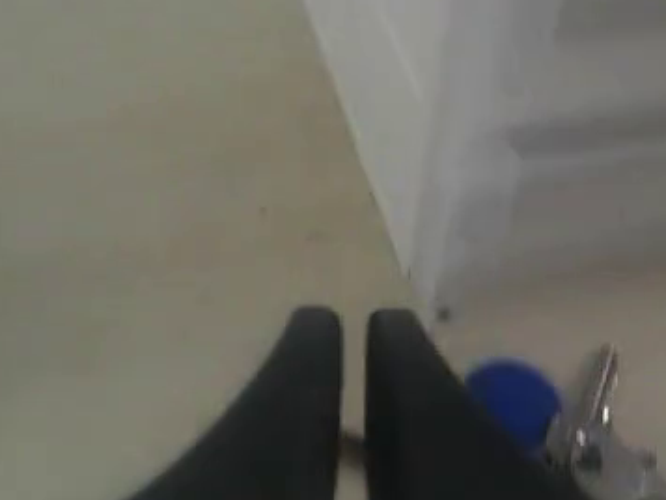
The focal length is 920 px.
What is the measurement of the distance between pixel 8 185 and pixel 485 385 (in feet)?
0.647

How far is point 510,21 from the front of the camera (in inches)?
8.88

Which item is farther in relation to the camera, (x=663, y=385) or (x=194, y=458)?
(x=663, y=385)

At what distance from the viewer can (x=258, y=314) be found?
1.047ft

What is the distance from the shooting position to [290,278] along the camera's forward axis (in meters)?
0.329

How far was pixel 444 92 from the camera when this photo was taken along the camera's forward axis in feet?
0.823

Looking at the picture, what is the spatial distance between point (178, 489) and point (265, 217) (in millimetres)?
274

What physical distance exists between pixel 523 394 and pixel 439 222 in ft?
0.198

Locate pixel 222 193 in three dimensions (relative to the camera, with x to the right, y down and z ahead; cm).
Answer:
(-4.3, -2.2, 35.7)

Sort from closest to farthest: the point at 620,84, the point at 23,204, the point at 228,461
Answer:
the point at 228,461, the point at 620,84, the point at 23,204

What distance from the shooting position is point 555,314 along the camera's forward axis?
314 millimetres

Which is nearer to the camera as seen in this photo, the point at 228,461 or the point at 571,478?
the point at 228,461

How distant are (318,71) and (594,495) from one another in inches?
8.53

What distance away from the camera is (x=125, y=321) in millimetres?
318

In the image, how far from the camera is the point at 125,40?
0.419 m

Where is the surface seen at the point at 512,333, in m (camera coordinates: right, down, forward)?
(0.060, 0.028, 0.310)

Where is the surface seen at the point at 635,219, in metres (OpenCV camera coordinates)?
(0.104, -0.011, 0.314)

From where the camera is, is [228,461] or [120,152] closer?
[228,461]

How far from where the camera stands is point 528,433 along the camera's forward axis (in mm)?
283

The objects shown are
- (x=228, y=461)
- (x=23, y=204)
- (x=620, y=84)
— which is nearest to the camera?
(x=228, y=461)

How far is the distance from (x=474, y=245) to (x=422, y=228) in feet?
0.058

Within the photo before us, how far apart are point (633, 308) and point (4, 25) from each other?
0.304 meters

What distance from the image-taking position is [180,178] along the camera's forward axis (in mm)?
362
